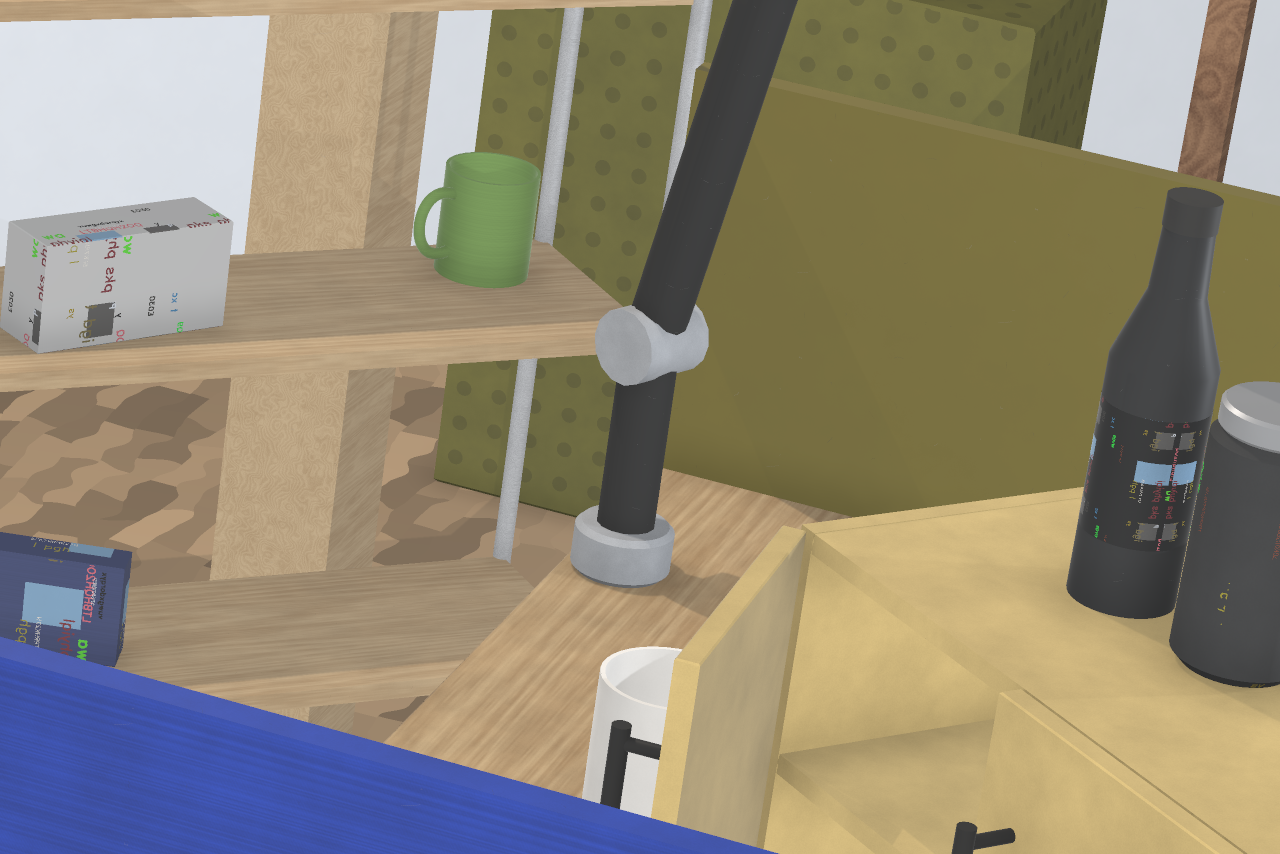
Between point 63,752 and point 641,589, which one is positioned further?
point 641,589

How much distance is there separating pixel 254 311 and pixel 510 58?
117.9cm

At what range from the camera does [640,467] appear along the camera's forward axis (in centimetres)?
313.8

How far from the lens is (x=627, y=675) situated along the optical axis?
2.816 meters

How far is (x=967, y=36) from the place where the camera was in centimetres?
484.5

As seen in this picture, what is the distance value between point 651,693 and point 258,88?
2.792 meters

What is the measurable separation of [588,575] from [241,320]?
0.794 m

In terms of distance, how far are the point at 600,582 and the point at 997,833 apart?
787mm

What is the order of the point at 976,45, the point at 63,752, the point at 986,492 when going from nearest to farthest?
1. the point at 63,752
2. the point at 986,492
3. the point at 976,45

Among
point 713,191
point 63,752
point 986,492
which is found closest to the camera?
point 63,752

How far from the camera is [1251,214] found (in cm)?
315.3

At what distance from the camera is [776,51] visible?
3.000 meters

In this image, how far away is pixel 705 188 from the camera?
304.3cm

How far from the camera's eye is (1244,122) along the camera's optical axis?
6213 mm

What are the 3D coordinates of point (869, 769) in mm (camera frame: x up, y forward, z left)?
(-191, 2617, -128)

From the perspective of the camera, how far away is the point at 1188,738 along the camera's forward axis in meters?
2.390

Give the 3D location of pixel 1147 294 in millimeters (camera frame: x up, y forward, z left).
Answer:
(70, 2476, -268)

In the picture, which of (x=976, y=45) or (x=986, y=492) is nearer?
(x=986, y=492)

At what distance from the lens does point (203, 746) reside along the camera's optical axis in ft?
7.381

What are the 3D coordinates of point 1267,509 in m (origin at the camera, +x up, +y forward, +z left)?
(-0.042, 2.411, -0.323)

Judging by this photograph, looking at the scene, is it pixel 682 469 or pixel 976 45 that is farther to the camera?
pixel 976 45

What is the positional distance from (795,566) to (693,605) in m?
0.587

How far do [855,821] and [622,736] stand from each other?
178 millimetres
